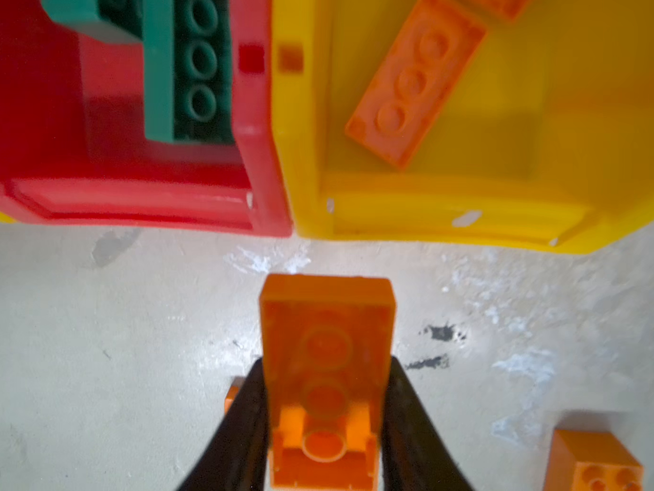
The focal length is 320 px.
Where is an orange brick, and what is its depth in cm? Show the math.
Location: (438, 37)
Edges: (385, 60), (448, 96)
Size in pixels = sqrt((448 - 385)^2 + (96 - 60)^2) = 73 px
Physical size: about 3.1 cm
Depth = focal length * physical size / size in pixels = 320 * 3.1 / 73 = 13.6 cm
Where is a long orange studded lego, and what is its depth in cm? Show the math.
Location: (324, 317)
Edges: (265, 380), (386, 385)
Size in pixels = sqrt((386 - 265)^2 + (385 - 380)^2) = 121 px
Physical size: about 3.0 cm
Depth = focal length * physical size / size in pixels = 320 * 3.0 / 121 = 7.9 cm
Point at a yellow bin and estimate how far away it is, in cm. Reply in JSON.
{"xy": [616, 101], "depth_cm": 10.8}
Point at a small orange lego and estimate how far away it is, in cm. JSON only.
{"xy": [591, 464], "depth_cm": 16.0}
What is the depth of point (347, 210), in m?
0.12
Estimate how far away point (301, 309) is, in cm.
7.4
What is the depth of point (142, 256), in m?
0.17
